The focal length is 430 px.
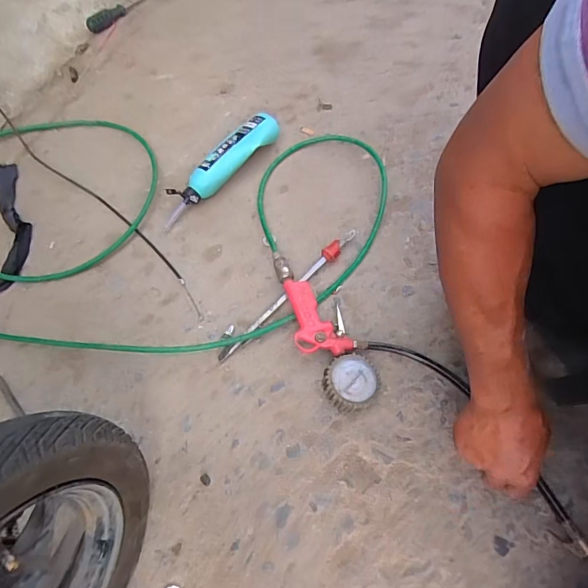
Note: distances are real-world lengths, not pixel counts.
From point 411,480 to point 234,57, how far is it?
820 millimetres

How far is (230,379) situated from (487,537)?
0.36 metres

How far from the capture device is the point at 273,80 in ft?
2.67

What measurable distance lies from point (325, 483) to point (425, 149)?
558 mm

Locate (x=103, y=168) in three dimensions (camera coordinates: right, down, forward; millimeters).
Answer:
(-337, -221, 745)

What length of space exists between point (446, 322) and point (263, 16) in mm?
748

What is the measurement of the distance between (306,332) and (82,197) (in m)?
0.47

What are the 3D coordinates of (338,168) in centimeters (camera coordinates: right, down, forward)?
(7.4, -21.0, 72.1)

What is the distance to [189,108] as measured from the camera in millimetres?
787

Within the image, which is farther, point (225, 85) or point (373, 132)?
point (225, 85)

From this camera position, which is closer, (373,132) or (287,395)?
(287,395)

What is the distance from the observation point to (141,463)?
0.43m

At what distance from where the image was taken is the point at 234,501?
20.17 inches

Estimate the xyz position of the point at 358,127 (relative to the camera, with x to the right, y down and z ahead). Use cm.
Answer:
(11.2, -29.1, 75.5)

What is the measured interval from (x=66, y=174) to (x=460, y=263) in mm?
687

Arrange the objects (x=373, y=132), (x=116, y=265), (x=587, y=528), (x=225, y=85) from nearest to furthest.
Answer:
(x=587, y=528)
(x=116, y=265)
(x=373, y=132)
(x=225, y=85)

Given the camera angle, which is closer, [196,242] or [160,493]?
[160,493]

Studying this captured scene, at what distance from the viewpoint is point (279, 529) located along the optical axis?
1.632 ft

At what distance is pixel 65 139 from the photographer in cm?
77.1

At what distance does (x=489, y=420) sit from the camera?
0.43 meters

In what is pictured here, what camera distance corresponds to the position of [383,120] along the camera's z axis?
762mm

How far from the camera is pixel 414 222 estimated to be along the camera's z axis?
26.49 inches

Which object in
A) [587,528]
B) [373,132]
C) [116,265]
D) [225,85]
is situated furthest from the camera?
[225,85]
